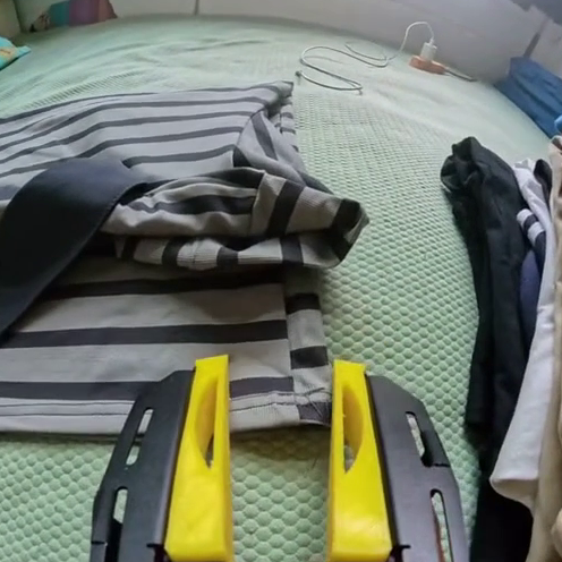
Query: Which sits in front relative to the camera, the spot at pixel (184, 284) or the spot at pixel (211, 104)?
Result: The spot at pixel (184, 284).
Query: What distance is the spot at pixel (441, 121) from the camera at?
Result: 46.2 cm.
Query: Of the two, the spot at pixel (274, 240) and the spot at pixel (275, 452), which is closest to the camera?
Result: The spot at pixel (275, 452).
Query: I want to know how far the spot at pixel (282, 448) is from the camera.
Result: 13.5 cm.
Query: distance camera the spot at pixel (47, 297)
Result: 16.5 cm.
